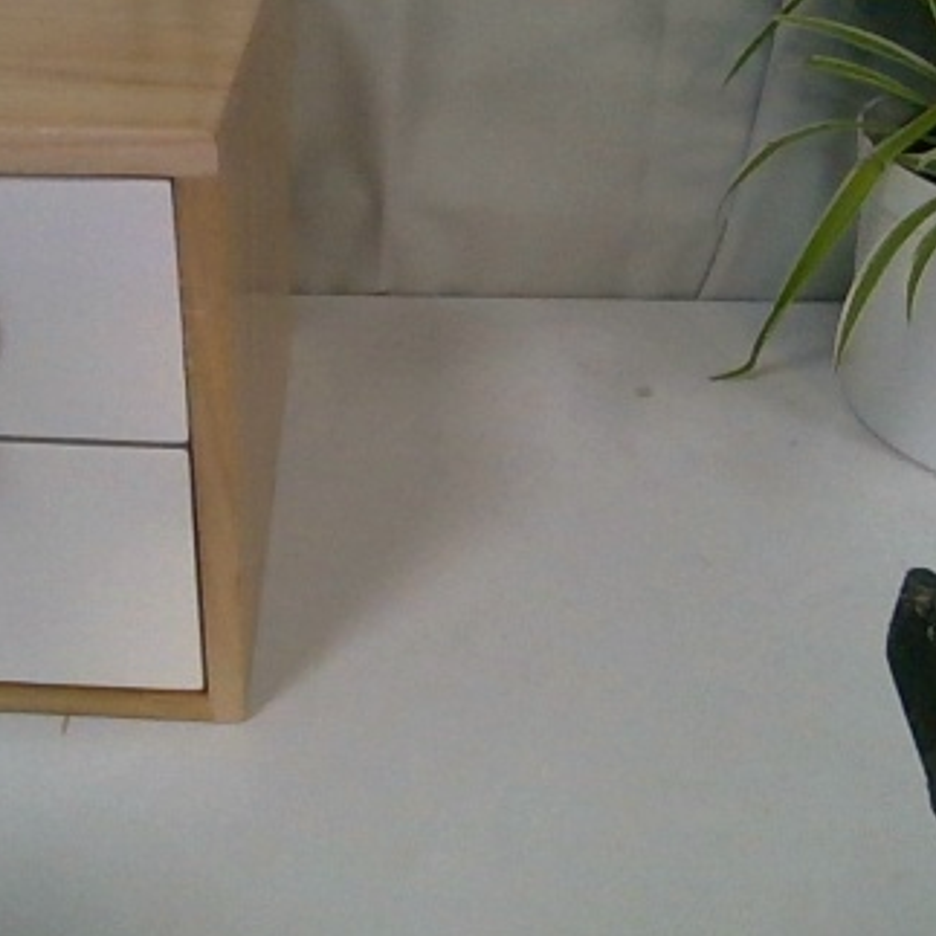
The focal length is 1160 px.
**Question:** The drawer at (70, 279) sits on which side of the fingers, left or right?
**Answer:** left

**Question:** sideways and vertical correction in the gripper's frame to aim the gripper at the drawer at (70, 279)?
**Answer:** left: 6.7 cm, down: 6.6 cm

